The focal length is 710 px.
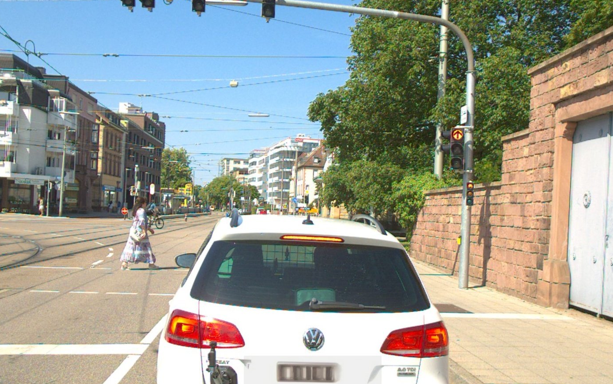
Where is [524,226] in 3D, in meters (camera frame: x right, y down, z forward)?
(4.01, 0.61, 13.27)

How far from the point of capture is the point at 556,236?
466 inches

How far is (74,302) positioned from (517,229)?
8048 millimetres

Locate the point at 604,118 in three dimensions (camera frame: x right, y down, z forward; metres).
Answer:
(4.47, -1.04, 10.86)

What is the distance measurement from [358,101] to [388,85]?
9.03 feet

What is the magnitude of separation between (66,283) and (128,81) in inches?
1197

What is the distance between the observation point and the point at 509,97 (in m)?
19.7

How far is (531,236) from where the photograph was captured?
502 inches

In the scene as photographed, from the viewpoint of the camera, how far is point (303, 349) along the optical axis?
3.62m

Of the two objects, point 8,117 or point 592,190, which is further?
point 8,117

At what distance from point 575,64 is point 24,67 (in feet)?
241

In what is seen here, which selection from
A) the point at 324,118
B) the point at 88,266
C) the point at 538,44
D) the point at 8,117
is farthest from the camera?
the point at 8,117

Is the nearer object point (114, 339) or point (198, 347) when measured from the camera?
point (198, 347)

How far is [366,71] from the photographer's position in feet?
89.4

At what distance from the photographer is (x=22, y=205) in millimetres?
70138

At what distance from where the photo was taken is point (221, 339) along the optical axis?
3715 millimetres

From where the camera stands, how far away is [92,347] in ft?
24.3

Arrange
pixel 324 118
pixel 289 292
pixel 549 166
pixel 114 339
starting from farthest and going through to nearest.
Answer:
pixel 324 118 → pixel 549 166 → pixel 114 339 → pixel 289 292

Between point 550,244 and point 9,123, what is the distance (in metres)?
66.6

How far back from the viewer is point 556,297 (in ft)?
38.2

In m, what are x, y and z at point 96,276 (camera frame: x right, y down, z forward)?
(-4.35, 1.66, 14.64)

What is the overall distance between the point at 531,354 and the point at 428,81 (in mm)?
20010

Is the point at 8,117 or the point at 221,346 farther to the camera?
the point at 8,117
